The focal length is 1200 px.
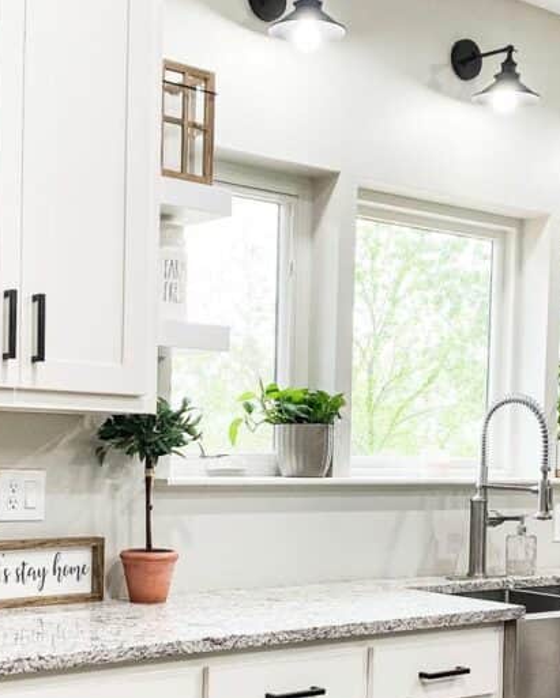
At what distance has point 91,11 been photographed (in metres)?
2.46

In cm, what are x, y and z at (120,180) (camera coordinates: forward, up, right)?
(249, 35, -33)

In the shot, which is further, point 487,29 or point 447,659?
point 487,29

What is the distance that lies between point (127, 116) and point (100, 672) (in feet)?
3.74

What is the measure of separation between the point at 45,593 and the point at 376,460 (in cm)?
129

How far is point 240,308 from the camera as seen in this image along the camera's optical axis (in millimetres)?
3296

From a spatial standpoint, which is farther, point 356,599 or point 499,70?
point 499,70

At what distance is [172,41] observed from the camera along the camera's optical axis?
301 centimetres

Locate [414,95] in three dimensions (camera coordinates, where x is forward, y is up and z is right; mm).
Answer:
(3572, 727, 386)

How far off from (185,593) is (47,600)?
42cm

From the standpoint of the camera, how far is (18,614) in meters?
2.47

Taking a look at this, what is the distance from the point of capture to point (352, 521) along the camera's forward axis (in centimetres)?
328

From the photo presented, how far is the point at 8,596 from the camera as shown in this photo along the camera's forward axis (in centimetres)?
253

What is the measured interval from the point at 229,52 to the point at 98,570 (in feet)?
4.48

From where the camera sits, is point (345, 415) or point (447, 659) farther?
point (345, 415)

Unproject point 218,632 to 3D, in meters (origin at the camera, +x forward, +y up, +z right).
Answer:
(2.28, -0.55, -0.12)

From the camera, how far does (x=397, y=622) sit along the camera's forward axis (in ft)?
8.34

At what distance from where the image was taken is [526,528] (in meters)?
3.71

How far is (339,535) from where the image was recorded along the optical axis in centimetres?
325

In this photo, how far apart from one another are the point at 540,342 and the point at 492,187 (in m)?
0.53

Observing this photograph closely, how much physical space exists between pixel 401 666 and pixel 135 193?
1.16m
